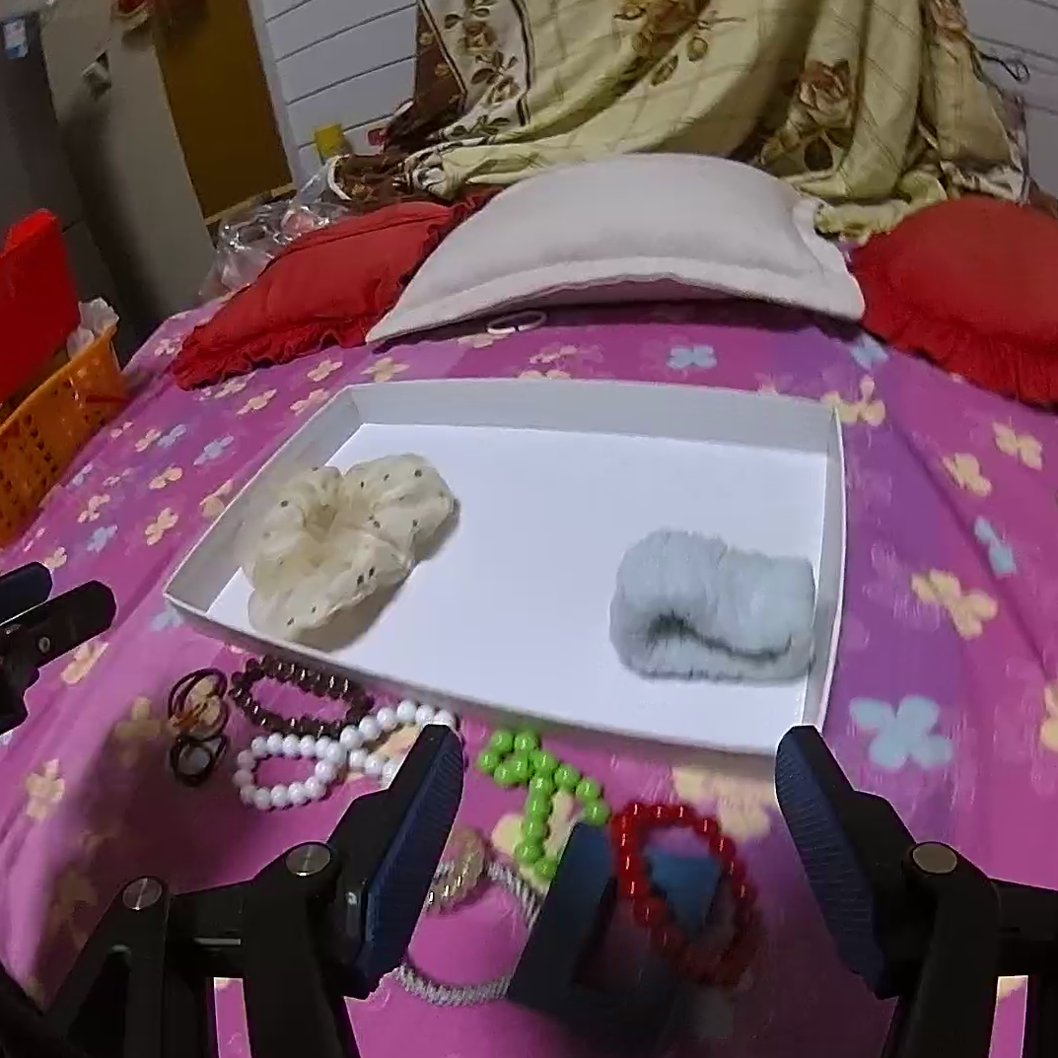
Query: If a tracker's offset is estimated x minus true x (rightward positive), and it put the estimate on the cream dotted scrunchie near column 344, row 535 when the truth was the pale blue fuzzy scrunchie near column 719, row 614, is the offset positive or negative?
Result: negative
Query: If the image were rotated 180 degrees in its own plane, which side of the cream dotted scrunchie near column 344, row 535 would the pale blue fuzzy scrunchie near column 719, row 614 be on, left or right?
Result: left
